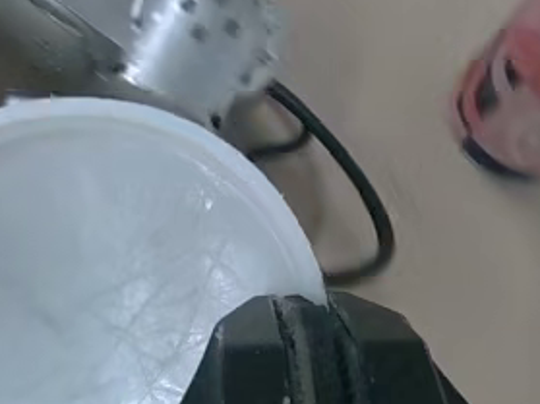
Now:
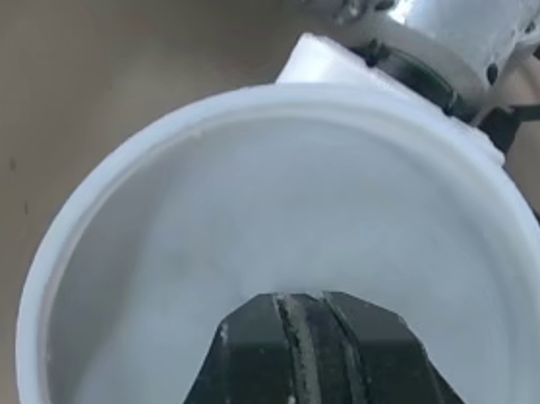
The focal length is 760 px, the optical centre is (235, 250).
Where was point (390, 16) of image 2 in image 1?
[124, 79]
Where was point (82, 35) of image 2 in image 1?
out of view
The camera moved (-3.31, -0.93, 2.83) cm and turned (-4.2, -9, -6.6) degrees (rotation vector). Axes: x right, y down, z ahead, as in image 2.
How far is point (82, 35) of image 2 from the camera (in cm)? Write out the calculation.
Match in image 1: out of view, so can't triangulate
Estimated depth ≈ 24.9 cm
